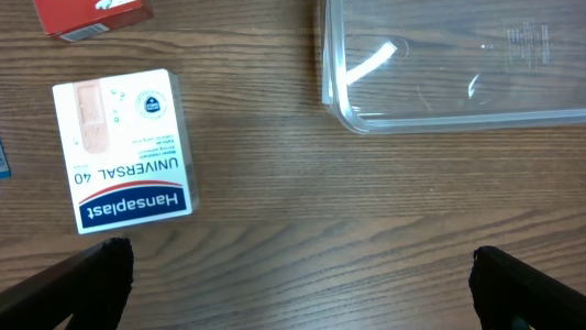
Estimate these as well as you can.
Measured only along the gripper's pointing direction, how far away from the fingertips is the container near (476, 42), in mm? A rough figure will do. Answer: roughly 249 millimeters
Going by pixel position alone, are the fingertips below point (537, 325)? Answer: no
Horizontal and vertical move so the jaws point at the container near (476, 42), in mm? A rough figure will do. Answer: right: 157 millimeters, up: 6 millimeters
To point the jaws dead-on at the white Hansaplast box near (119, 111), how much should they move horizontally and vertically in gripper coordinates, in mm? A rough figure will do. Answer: left: 128 millimeters, down: 25 millimeters
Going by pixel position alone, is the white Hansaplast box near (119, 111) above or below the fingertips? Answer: above
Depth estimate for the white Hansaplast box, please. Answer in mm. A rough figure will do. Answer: roughly 253 millimeters
